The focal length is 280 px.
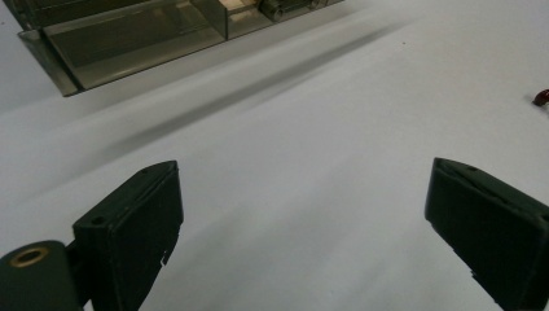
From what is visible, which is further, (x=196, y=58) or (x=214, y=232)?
(x=196, y=58)

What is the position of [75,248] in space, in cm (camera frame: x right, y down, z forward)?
(-4.1, 1.9, 5.8)

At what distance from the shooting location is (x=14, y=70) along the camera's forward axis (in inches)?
6.77

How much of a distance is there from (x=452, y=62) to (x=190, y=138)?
19.8 centimetres

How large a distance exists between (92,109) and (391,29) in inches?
8.90

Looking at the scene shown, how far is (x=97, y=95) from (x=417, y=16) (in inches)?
10.16

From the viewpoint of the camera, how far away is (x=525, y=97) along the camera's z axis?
19.3cm

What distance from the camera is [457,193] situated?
0.077 meters

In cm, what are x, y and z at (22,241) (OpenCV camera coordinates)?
(-10.6, 3.6, 11.7)

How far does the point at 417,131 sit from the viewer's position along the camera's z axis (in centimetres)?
16.8

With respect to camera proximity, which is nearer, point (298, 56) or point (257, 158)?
point (257, 158)

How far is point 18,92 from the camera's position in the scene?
0.534ft

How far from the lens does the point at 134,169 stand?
0.140 meters

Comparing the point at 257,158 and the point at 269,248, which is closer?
the point at 269,248

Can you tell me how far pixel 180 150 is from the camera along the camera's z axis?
0.148m

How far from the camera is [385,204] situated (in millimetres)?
139

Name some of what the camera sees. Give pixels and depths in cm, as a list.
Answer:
- drawer box (130, 35): 11.7 cm

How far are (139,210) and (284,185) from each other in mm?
83
